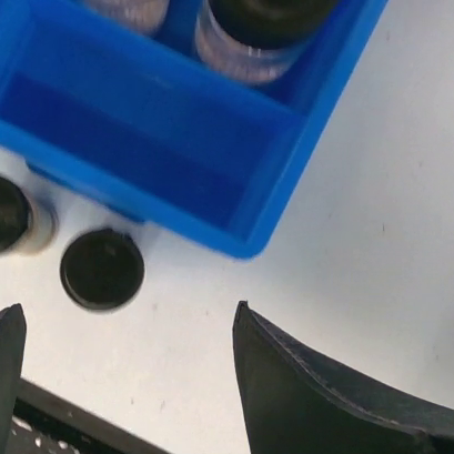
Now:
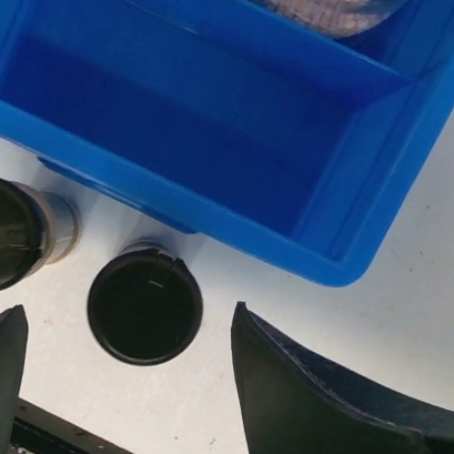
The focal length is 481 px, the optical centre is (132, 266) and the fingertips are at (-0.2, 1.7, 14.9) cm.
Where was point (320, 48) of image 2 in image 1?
[239, 93]
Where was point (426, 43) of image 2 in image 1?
[311, 91]
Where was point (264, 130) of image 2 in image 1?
[203, 152]
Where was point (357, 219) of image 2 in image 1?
[259, 211]
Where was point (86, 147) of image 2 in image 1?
[66, 157]
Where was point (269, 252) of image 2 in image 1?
[198, 236]
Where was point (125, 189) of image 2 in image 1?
[94, 190]
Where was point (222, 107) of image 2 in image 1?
[170, 134]
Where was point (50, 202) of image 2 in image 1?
[36, 197]
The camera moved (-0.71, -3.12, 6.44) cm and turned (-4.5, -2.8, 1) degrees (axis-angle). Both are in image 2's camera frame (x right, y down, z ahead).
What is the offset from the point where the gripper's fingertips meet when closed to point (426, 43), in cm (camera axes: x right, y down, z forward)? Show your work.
Same point in image 1: (311, 91)
Lens distortion: small
Without the rotation = (311, 91) rotated by (4.5, 2.8, -1) degrees = (341, 39)
Disparity in x = 341 - 426 = -85 px
Pixels from centre = 341 - 132 = 209 px
Depth = (focal length · move right - pixels from centre · move ahead) / disparity = (481 · (-0.71) - 209 · 6.44) / (-85) = (-341.51 - 1345.96) / (-85) = -1687.47 / (-85) = 19.9 cm
Right of the camera ≈ 12.4 cm
Down from the camera ≈ -9.4 cm
From the fingertips = (right, down, depth) - fingertips = (12.4, -9.4, 19.9) - (-0.2, 1.7, 14.9) = (12.6, -11.1, 5.0) cm
Is that point where the fingertips would close? no
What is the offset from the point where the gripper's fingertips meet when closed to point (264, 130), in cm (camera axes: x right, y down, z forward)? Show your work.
Same point in image 1: (203, 152)
Lens distortion: small
Without the rotation = (203, 152) rotated by (4.5, 2.8, -1) degrees = (227, 109)
Disparity in x = 227 - 264 = -37 px
Pixels from centre = 227 - 132 = 95 px
Depth = (focal length · move right - pixels from centre · move ahead) / disparity = (481 · (-0.71) - 95 · 6.44) / (-37) = (-341.51 - 611.8) / (-37) = -953.31 / (-37) = 25.8 cm
Right of the camera = (x - centre x) · depth / focal length = (264 - 132) · 25.8 / 481 = 7.1 cm
Down from the camera = (y - centre y) · depth / focal length = (130 - 266) · 25.8 / 481 = -7.3 cm
From the fingertips = (right, down, depth) - fingertips = (7.1, -7.3, 25.8) - (-0.2, 1.7, 14.9) = (7.3, -9.0, 10.9) cm
Is that point where the fingertips would close? no
